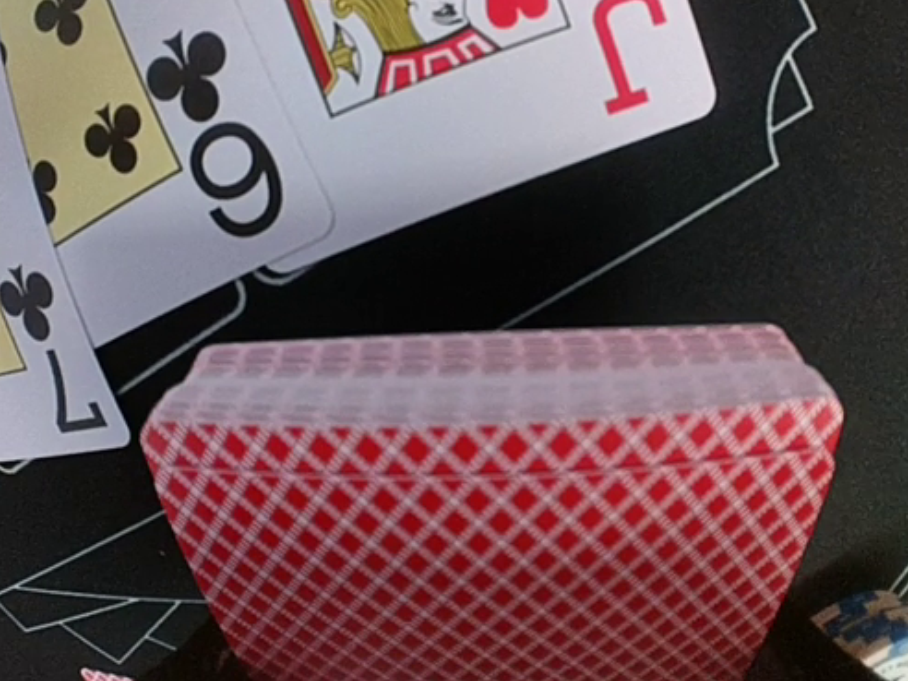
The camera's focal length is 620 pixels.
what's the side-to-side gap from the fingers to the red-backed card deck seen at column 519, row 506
right by 1 millimetre
